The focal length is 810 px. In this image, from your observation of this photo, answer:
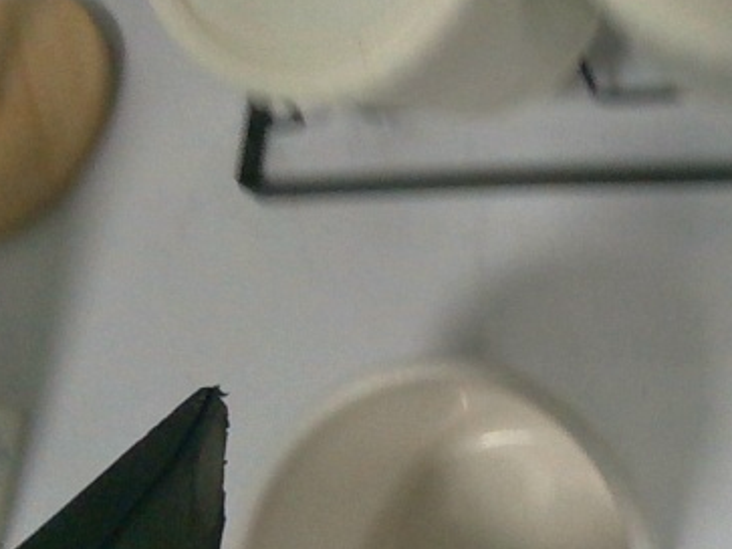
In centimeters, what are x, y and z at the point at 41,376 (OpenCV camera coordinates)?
(-12.2, 3.8, 32.5)

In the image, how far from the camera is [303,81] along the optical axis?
13.5cm

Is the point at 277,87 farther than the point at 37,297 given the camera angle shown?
No

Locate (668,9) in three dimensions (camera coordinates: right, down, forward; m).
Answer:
(0.045, -0.040, 0.113)

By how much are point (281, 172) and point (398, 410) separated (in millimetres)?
137

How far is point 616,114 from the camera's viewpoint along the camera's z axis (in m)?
0.26

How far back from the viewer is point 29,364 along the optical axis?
328mm

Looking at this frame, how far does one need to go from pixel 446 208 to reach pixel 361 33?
0.493ft

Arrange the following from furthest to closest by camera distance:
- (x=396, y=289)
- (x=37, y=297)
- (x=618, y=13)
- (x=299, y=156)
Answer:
(x=37, y=297), (x=299, y=156), (x=396, y=289), (x=618, y=13)

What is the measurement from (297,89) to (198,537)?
0.242 ft

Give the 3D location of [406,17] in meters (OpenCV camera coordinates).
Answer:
(0.006, -0.041, 0.125)

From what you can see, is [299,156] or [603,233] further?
[299,156]

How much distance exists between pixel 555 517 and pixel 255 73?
6.07 inches

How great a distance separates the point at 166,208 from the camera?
32.2 cm

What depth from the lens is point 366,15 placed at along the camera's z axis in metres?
0.13

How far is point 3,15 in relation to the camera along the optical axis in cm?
37.4

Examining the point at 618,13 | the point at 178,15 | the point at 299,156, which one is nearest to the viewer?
the point at 618,13

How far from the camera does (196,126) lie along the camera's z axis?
1.072 ft

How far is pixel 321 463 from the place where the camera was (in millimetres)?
189

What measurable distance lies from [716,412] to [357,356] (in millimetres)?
115

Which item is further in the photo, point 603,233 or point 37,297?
point 37,297

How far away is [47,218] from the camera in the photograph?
0.34 metres

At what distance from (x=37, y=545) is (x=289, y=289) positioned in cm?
21.5
